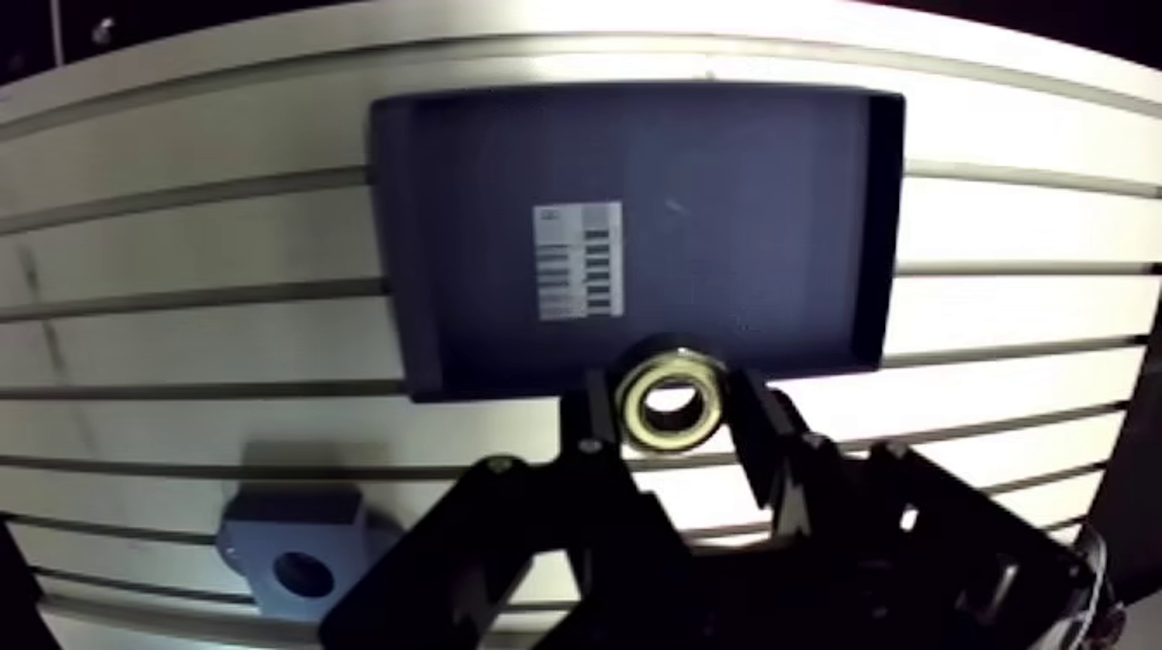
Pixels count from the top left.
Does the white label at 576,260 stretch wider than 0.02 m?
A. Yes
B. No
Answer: A.
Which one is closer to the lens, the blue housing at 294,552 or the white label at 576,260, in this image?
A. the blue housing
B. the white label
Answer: B.
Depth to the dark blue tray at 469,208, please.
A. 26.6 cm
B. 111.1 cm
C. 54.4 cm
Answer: A.
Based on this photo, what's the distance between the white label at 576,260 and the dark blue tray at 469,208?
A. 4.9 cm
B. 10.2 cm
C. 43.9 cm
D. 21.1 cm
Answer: A.
